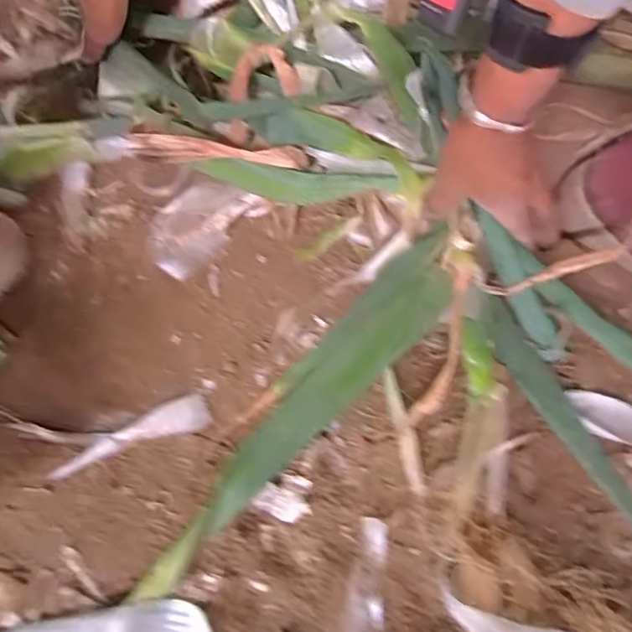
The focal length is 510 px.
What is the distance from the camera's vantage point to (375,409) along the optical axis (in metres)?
0.378

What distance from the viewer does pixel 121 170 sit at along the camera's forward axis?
452 mm

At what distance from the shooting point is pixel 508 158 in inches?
13.92

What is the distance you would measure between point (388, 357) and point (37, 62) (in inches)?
16.66

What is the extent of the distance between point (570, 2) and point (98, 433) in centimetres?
40.1

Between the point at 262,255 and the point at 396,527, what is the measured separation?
9.26 inches

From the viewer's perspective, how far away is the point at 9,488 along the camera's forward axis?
0.382 meters

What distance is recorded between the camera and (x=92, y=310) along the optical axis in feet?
1.405

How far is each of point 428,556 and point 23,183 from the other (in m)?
0.452

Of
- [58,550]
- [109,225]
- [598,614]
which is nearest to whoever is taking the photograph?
[598,614]

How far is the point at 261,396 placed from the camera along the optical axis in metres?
0.391

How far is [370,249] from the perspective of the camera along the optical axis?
0.419 metres

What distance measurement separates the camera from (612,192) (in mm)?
404

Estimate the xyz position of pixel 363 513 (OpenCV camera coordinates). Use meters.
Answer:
(0.033, 0.139, 0.361)

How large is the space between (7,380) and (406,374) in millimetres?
312

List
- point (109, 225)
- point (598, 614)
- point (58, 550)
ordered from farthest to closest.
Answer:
point (109, 225) > point (58, 550) > point (598, 614)

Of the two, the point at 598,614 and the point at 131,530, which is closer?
the point at 598,614

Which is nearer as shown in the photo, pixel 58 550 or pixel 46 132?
pixel 58 550

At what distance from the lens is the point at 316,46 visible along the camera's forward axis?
16.16 inches

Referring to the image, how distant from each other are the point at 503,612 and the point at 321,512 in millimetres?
129

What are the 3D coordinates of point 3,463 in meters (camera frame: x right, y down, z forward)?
(-0.237, 0.112, 0.387)

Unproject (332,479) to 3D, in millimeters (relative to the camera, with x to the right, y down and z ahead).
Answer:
(12, 119, 370)

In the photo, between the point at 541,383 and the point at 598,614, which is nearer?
the point at 598,614
